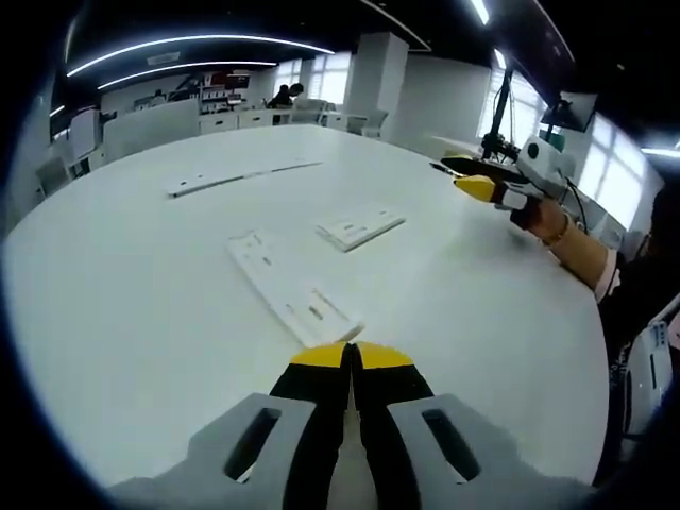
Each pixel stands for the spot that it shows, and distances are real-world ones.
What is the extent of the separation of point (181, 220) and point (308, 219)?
0.156 metres

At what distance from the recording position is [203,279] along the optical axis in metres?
0.150

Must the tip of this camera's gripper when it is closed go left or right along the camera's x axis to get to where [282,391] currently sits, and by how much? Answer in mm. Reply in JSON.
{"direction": "left", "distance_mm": 22}

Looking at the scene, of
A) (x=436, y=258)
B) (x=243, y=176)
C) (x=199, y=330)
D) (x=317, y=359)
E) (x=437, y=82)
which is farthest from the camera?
(x=437, y=82)

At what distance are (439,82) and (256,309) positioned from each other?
197.04 inches

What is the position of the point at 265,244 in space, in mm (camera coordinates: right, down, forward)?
(-77, -4, 197)

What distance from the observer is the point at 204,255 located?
172mm

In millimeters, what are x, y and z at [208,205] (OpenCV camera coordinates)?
(-177, -56, 243)

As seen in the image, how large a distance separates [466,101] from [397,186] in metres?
4.484

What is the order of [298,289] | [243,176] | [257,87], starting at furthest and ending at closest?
[257,87] > [243,176] > [298,289]

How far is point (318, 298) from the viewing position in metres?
0.158

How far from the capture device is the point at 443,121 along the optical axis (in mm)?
3638

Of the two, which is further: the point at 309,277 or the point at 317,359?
the point at 309,277

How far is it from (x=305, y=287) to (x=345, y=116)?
3.656 metres

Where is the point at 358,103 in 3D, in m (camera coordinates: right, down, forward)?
(0.211, -3.048, 4.002)

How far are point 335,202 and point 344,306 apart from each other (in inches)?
6.60

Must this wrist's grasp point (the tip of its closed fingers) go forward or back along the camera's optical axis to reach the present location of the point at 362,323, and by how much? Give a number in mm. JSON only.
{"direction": "forward", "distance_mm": 21}

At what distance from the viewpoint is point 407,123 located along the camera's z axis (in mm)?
4067

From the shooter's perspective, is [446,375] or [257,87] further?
[257,87]

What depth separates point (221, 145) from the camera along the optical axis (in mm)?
540

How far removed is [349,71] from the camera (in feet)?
13.079

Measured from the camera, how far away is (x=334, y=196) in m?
0.305

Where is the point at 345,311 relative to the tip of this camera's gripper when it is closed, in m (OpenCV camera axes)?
(0.001, -0.008, 0.027)

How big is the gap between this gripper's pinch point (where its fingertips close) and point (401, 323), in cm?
4.6

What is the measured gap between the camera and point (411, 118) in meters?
3.967

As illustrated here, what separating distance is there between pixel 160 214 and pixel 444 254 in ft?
1.152

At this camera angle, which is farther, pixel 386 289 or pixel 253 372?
pixel 386 289
